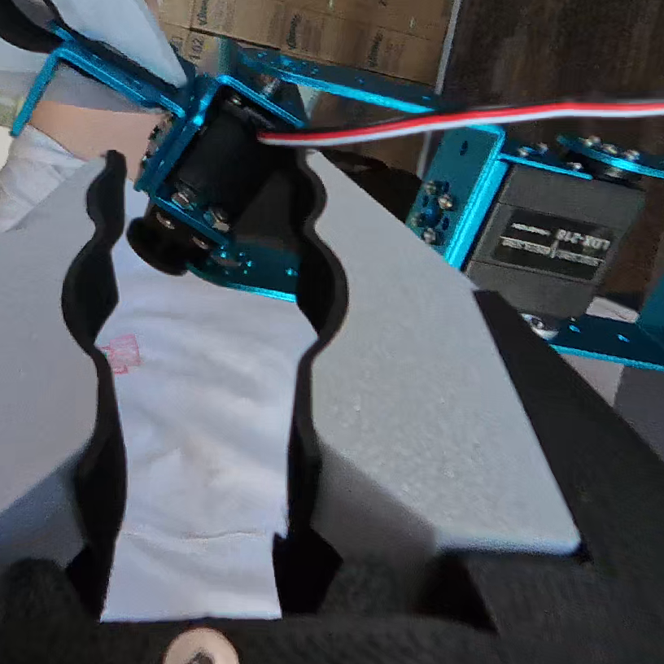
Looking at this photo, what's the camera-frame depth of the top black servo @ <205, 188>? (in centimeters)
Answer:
14.4 cm.
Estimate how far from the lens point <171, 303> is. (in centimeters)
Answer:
44.5 cm.
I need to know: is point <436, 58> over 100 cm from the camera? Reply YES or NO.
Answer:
YES.
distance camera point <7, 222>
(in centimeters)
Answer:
43.8 cm.
